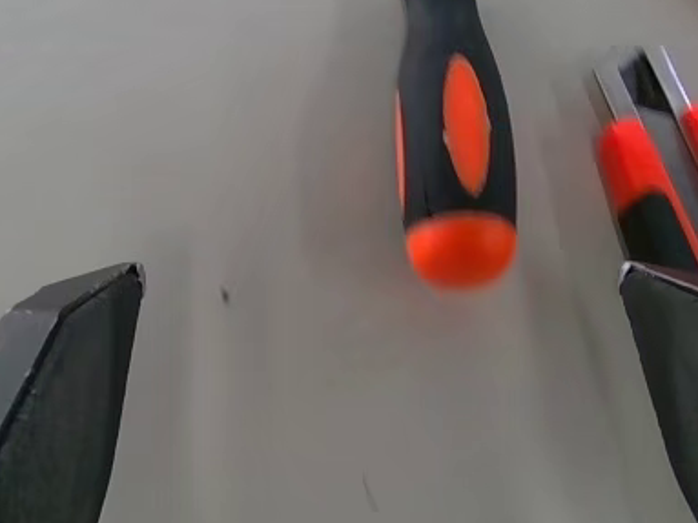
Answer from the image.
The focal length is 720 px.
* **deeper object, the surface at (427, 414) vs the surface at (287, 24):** The surface at (287, 24).
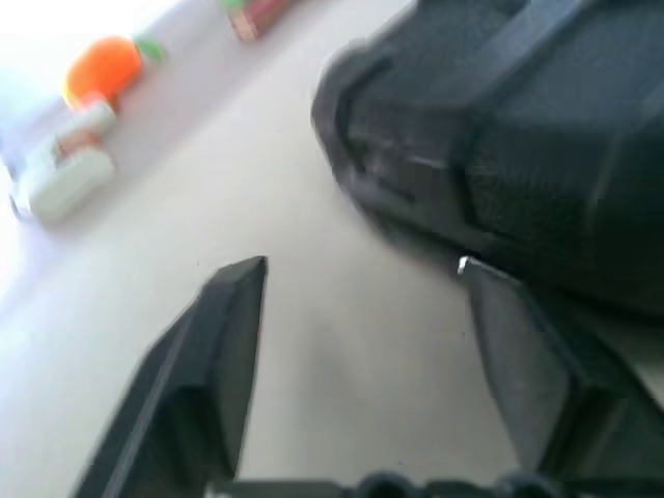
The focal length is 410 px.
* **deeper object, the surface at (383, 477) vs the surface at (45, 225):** The surface at (45, 225).
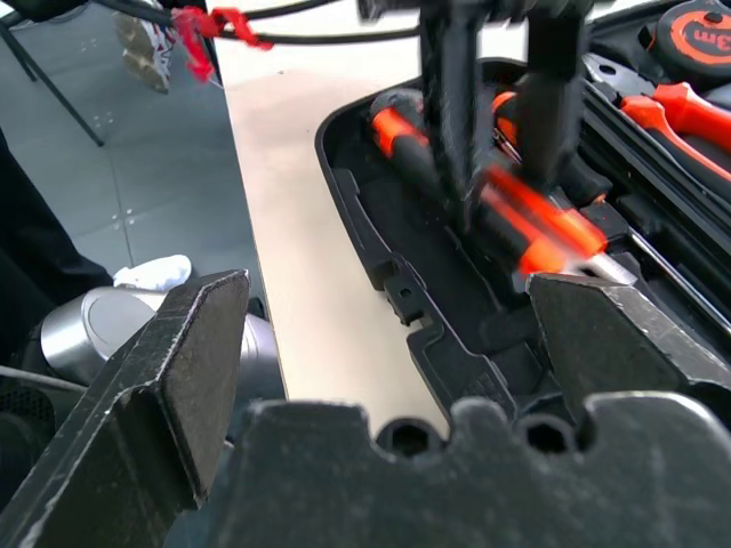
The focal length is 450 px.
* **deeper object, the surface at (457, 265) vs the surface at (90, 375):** The surface at (90, 375).
